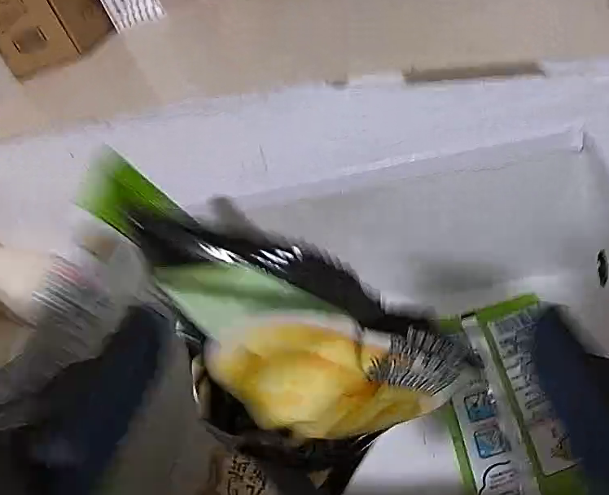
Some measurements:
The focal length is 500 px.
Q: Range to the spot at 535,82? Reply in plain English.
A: In this image, the depth of the spot at 535,82 is roughly 260mm.
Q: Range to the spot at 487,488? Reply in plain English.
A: In this image, the depth of the spot at 487,488 is roughly 224mm.
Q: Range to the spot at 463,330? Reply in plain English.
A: In this image, the depth of the spot at 463,330 is roughly 296mm.
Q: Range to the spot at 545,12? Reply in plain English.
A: In this image, the depth of the spot at 545,12 is roughly 284mm.
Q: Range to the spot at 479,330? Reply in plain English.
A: In this image, the depth of the spot at 479,330 is roughly 290mm.
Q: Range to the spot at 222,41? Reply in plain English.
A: In this image, the depth of the spot at 222,41 is roughly 459mm.
